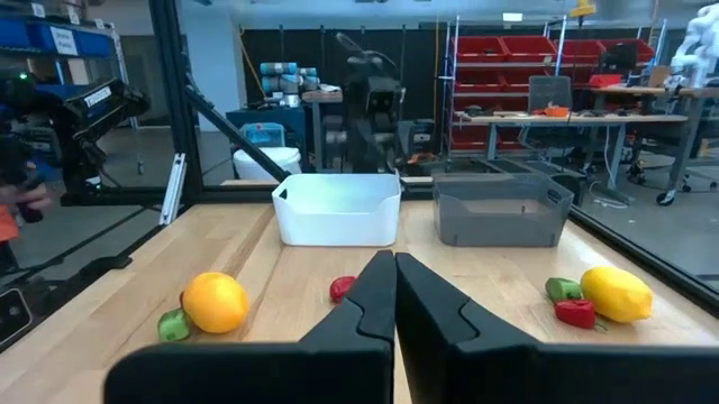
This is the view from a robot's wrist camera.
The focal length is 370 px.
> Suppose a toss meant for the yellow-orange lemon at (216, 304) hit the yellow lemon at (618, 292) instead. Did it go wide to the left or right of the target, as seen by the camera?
right
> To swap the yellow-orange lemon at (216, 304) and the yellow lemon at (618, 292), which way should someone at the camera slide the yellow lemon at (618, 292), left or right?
left
